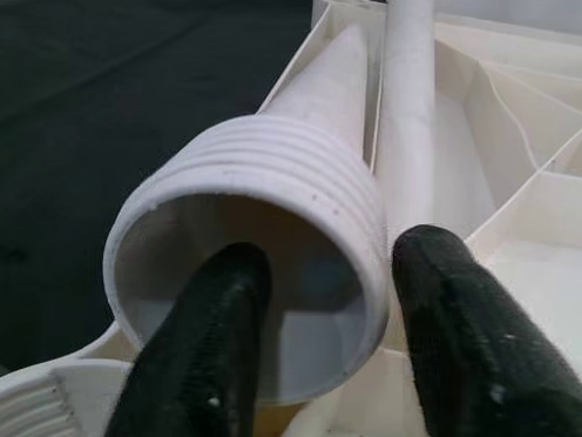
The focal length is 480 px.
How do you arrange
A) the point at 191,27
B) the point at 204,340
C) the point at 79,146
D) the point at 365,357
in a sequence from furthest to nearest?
1. the point at 191,27
2. the point at 79,146
3. the point at 365,357
4. the point at 204,340

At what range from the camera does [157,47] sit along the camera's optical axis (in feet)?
1.22

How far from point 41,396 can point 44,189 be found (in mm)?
128

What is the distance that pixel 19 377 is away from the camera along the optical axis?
0.10 meters

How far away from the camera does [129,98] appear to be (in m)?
0.29

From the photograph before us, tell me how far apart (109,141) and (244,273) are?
196 mm

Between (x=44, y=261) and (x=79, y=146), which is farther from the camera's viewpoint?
(x=79, y=146)

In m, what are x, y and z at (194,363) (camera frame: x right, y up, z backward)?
(-0.013, -0.019, -0.063)

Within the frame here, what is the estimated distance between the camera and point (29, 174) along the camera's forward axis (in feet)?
0.71

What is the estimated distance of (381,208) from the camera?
4.23 inches

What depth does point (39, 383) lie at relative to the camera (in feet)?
0.34

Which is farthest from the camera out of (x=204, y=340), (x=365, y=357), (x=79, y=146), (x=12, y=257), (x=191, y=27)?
(x=191, y=27)

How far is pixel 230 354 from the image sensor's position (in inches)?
2.63

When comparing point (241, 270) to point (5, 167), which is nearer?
point (241, 270)

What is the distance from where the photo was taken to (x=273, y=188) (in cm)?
8.0

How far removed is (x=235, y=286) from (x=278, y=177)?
20mm

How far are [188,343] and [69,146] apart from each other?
207 mm

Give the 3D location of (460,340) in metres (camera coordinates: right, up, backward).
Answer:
(0.023, -0.017, -0.066)

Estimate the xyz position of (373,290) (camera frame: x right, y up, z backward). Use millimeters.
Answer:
(15, -13, -87)

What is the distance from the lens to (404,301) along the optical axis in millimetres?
87

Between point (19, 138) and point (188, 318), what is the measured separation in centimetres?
21.5

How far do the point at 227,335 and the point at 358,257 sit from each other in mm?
28

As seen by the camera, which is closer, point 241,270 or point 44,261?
point 241,270
